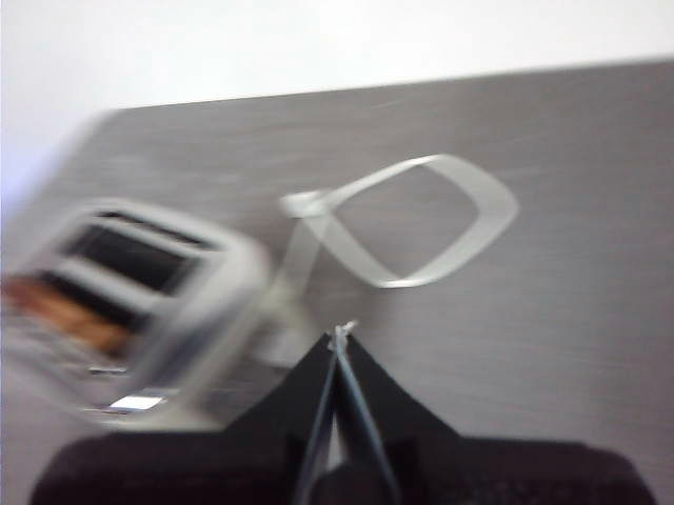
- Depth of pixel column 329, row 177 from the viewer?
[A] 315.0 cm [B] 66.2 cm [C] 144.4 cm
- [B] 66.2 cm
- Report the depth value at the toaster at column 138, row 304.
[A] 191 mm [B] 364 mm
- [B] 364 mm
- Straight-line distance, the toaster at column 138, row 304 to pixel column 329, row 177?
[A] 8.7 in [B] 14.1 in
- [B] 14.1 in
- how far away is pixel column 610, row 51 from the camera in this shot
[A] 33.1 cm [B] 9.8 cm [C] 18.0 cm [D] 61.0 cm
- [D] 61.0 cm
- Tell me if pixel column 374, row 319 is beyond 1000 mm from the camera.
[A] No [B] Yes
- [A] No
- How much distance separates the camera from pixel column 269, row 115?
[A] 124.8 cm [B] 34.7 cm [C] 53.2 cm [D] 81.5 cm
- [D] 81.5 cm
